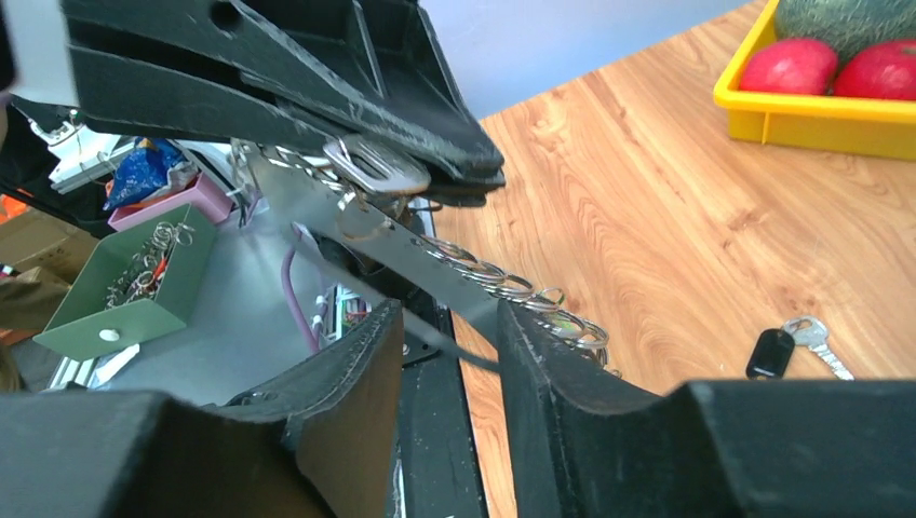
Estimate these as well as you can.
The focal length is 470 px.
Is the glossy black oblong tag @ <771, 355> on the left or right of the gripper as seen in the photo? Right.
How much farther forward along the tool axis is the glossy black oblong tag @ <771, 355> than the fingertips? About 8 cm.
